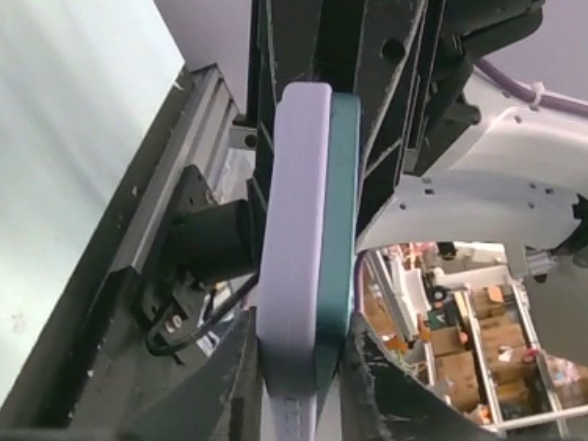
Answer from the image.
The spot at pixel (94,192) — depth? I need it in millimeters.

436 millimeters

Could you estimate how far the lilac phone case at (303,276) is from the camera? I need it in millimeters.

131 millimeters

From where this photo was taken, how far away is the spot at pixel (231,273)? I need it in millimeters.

501 millimeters

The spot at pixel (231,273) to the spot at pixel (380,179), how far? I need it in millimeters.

280 millimeters

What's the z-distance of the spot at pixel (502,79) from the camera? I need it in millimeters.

390 millimeters

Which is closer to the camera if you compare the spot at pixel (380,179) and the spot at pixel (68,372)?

the spot at pixel (380,179)

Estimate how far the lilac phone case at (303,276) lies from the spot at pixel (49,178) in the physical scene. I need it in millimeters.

305 millimeters

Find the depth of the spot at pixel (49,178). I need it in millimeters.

391 millimeters

